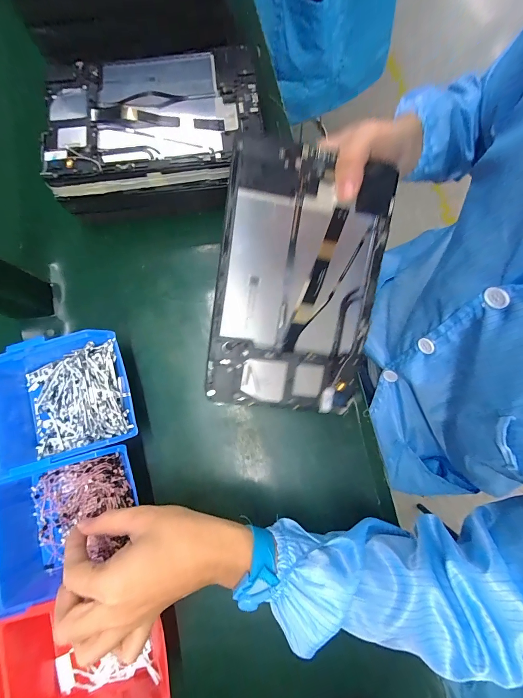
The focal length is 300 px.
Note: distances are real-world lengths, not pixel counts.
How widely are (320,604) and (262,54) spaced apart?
0.647 metres

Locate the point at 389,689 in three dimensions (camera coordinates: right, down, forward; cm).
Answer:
(13.6, 36.0, 31.9)

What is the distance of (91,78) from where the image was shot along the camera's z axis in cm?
34.5

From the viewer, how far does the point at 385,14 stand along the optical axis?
0.726 meters

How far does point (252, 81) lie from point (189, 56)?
0.082 meters

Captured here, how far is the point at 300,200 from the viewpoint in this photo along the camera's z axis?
0.269 meters

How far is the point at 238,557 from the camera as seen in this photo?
0.247 meters

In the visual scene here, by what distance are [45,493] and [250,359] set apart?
0.281 m

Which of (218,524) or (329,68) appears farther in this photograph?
(329,68)

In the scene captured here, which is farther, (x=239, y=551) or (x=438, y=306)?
(x=438, y=306)

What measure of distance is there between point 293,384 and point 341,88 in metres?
0.930

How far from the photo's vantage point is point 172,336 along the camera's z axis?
384 mm

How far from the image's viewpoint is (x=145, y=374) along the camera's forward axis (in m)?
0.374

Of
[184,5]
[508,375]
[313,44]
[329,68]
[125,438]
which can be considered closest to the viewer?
[508,375]

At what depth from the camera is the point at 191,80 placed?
13.62 inches

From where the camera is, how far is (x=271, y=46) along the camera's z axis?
69.9cm

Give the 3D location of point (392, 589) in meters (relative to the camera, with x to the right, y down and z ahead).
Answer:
(0.106, 0.195, 0.244)

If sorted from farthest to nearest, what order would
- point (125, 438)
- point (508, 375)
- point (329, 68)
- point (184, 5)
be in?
1. point (329, 68)
2. point (184, 5)
3. point (125, 438)
4. point (508, 375)

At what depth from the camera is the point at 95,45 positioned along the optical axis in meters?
0.397

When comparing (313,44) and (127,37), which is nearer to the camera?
(127,37)

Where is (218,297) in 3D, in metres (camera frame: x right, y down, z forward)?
(-0.040, -0.048, 0.282)

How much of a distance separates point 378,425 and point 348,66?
2.960 feet

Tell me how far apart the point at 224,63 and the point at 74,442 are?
1.516ft
